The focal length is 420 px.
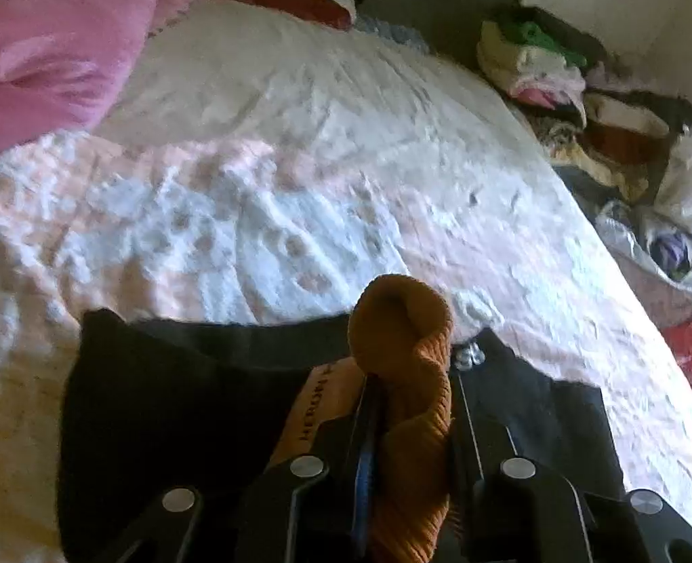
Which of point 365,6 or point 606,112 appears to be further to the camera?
point 365,6

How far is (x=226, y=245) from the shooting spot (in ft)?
1.266

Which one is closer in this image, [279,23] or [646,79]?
[279,23]

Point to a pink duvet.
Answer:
(5, 60)

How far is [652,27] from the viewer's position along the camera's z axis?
5.433 ft

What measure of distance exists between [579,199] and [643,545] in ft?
5.763

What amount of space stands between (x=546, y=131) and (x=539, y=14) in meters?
0.505

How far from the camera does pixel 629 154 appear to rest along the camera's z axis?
145.5 centimetres

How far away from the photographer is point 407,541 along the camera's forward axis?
0.080 meters

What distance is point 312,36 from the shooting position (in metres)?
1.118

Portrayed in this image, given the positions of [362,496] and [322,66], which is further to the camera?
[322,66]

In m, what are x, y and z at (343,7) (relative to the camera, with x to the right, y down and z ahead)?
(-0.047, -1.014, 1.320)

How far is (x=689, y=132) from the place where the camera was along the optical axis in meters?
1.358

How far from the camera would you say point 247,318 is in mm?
338

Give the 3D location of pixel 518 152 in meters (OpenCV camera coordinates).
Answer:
(0.425, -0.328, 0.954)

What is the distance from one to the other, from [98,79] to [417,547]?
57.1 cm

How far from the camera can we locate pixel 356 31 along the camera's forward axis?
4.495 ft

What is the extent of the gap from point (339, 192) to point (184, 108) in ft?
0.953
